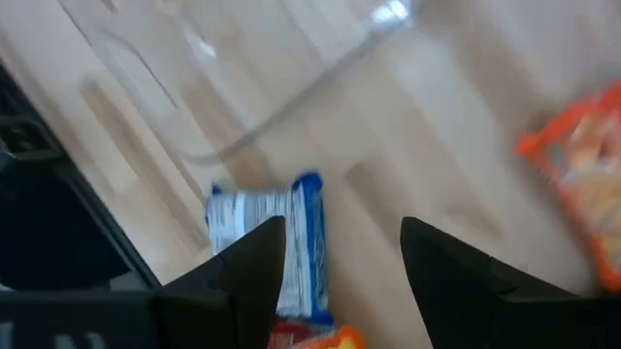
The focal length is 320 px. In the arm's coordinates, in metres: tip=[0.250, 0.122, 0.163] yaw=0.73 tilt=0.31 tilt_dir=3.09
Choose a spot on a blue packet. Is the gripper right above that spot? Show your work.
Blue packet: at (302, 240)
Where the gripper would land: (377, 170)
Offset right in the picture ≈ -0.054 m
Offset up in the picture ≈ -0.052 m
Picture right, in the arm's axes = (cos(yaw), sin(yaw)) = (cos(0.73), sin(0.73)) = (0.745, 0.667)
Picture up, in the arm's axes = (-sin(yaw), cos(yaw)) = (-0.667, 0.745)
Move = offset right × picture right + offset up × picture up = -0.054 × (0.745, 0.667) + (-0.052) × (-0.667, 0.745) = (-0.006, -0.075) m
Goal = tip + move = (0.250, 0.122) + (-0.006, -0.075) = (0.244, 0.047) m
Distance to move = √((-0.006)² + (-0.075)²) = 0.075 m
Lined up (within 0.02 m)? 0.075 ≥ 0.02, so no
